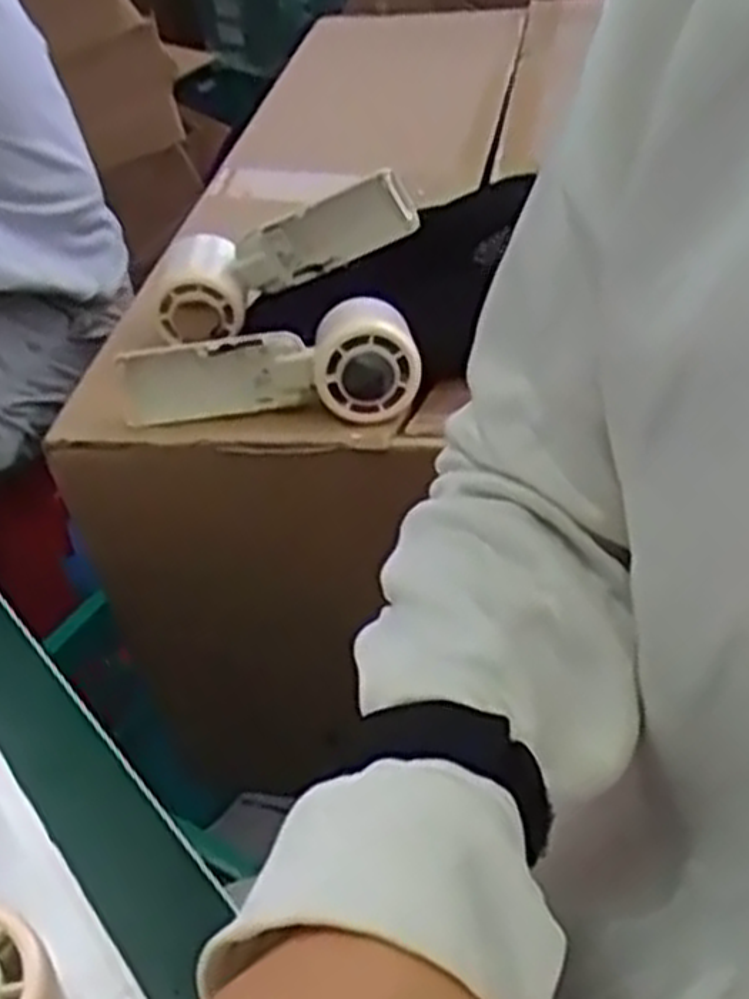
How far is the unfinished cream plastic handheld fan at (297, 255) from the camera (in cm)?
66.7
